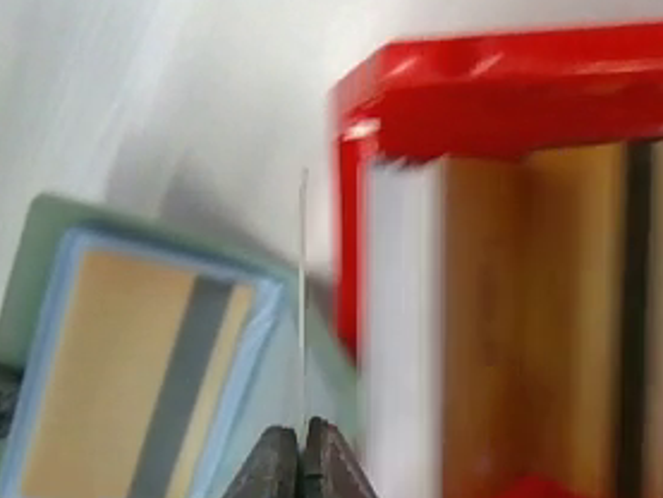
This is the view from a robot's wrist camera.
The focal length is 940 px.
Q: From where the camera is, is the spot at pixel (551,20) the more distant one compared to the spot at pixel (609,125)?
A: yep
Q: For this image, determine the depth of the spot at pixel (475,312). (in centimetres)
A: The distance between the camera and the spot at pixel (475,312) comes out to 22.1 cm.
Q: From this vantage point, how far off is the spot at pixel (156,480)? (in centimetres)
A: The camera is separated from the spot at pixel (156,480) by 30.4 cm.
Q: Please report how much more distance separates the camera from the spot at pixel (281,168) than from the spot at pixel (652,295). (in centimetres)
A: The distance from the camera to the spot at pixel (281,168) minus the distance to the spot at pixel (652,295) comes out to 8.3 cm.
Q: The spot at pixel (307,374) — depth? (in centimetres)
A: The distance between the camera and the spot at pixel (307,374) comes out to 29.1 cm.
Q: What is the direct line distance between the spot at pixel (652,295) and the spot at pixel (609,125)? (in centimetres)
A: The segment joining the spot at pixel (652,295) and the spot at pixel (609,125) has a length of 4.0 cm.
